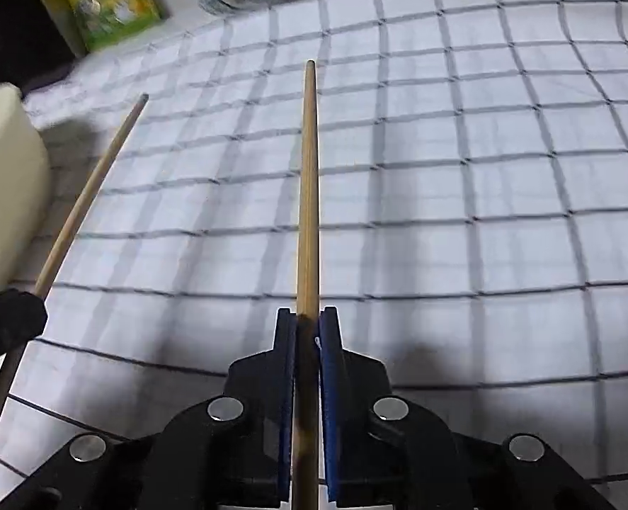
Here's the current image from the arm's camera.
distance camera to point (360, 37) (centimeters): 30.4
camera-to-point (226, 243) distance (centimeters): 22.2
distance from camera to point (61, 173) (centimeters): 32.5
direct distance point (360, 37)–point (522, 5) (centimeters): 12.9
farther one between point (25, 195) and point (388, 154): point (25, 195)
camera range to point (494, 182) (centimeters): 19.7
